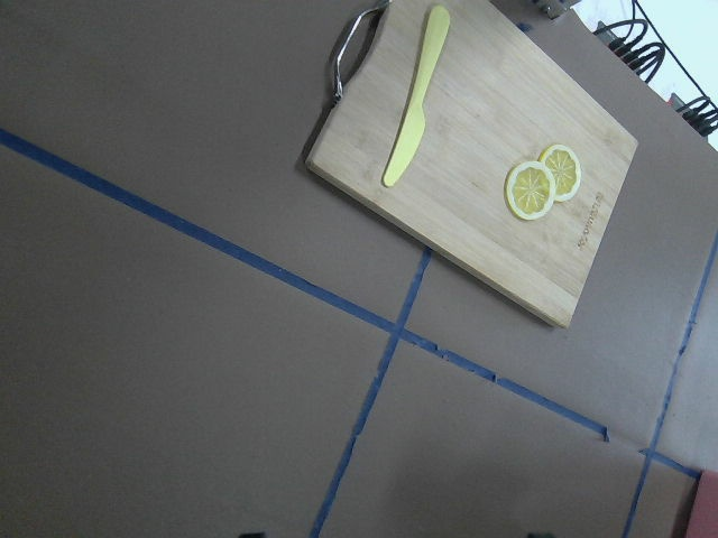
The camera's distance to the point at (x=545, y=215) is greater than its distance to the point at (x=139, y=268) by 149 millimeters.
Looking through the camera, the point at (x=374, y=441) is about 482 millimeters away.
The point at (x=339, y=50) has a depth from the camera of 459 millimeters.
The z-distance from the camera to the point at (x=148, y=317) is 399 millimeters.
